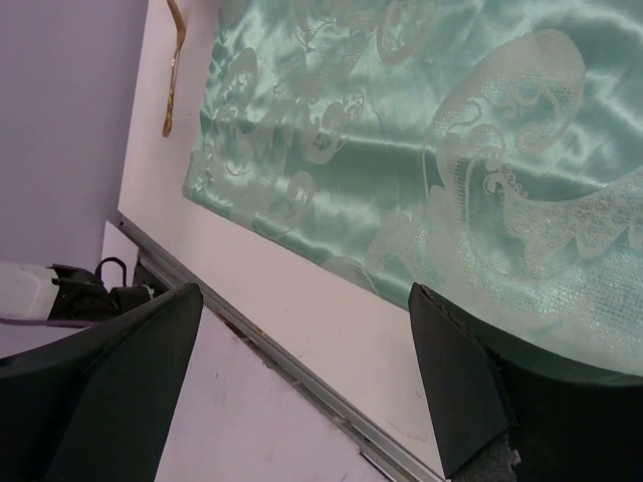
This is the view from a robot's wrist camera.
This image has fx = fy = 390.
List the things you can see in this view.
Green patterned cloth, white table, thin golden-brown object, black gripper fingers, a white and black device with a cable.
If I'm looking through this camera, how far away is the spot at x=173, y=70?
60.8 cm from the camera.
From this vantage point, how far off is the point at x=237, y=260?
The depth is 46.1 cm.
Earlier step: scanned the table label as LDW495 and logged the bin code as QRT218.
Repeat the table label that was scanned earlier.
The table label was scanned as LDW495.
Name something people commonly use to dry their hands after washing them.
A towel.
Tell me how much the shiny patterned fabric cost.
Can't tell from the photo.
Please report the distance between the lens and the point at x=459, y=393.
Estimated at 9.7 cm.
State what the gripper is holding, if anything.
Nothing; it's empty.
